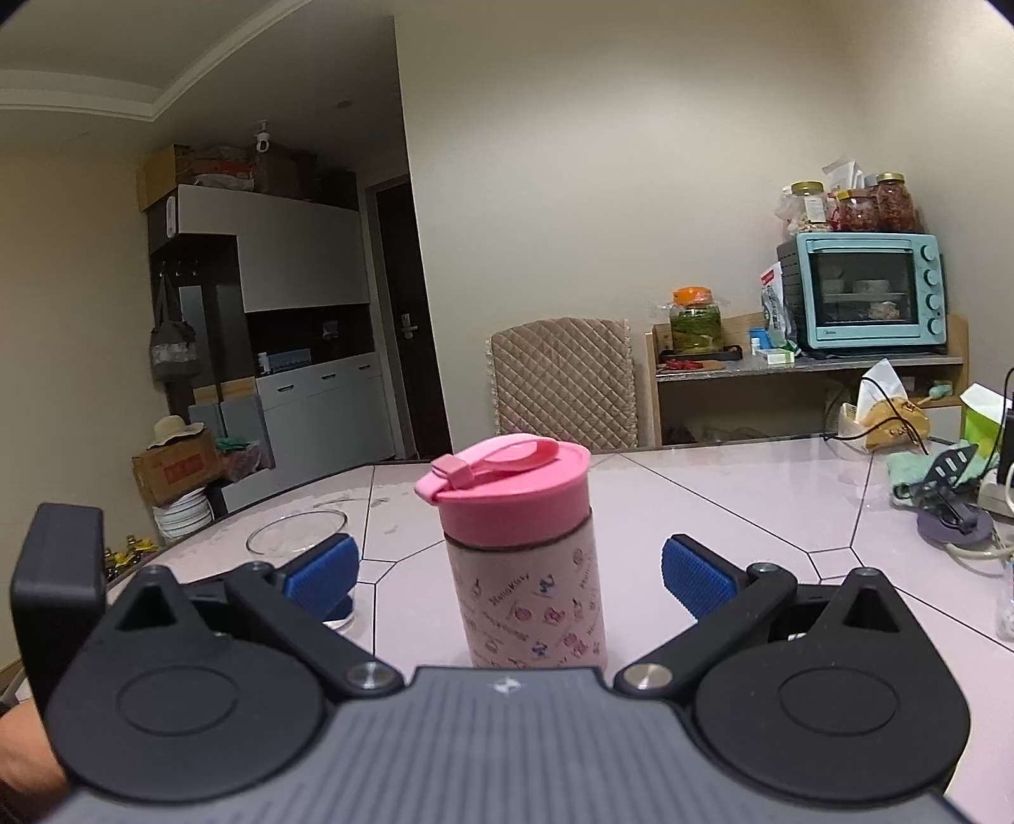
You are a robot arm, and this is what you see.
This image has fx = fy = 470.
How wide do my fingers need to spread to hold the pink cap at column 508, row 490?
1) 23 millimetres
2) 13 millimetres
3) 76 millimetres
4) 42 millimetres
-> 3
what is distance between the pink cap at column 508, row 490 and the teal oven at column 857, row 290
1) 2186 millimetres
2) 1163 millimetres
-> 2
